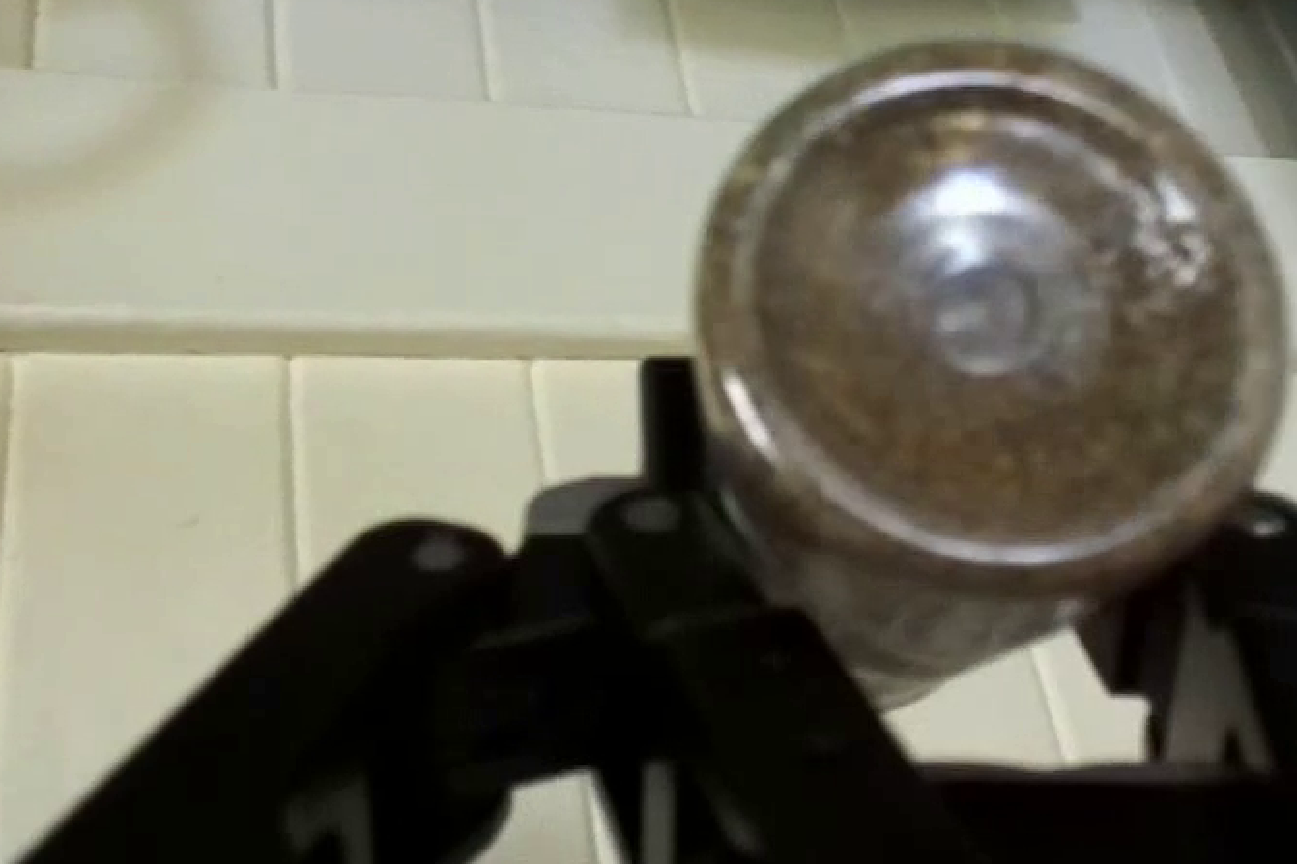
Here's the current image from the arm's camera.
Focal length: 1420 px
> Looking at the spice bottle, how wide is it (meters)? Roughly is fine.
0.05 m
